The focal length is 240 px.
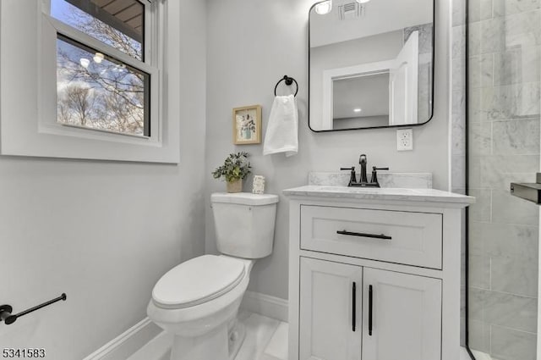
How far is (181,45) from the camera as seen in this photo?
1663 millimetres

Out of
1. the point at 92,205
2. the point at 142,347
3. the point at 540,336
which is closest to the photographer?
the point at 540,336

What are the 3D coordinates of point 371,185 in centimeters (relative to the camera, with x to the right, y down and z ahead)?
(56, 3, 134)

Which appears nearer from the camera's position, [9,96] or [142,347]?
[9,96]

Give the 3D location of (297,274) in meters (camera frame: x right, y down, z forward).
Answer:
(0.12, 0.44, 1.12)

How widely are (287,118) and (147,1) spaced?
1109 millimetres

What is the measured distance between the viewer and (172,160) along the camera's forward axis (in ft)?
5.12

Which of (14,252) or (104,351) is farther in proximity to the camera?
(104,351)

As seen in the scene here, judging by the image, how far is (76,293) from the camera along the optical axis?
1099mm

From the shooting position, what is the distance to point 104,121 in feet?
4.12

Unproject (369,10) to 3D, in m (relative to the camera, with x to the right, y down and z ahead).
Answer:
(0.58, -0.99, 1.41)

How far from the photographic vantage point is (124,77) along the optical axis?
4.49 feet

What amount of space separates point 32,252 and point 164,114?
0.95 metres

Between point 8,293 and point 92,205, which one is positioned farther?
point 92,205

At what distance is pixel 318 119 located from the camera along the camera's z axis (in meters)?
1.54

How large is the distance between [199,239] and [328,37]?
1.65m

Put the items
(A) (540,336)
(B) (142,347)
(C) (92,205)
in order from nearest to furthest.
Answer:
1. (A) (540,336)
2. (C) (92,205)
3. (B) (142,347)

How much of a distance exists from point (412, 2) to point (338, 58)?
45 cm

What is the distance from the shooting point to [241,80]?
1778 millimetres

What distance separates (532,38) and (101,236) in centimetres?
195

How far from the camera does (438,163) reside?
130 centimetres

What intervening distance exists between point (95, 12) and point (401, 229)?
1.77 m

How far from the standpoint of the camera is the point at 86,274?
1134mm
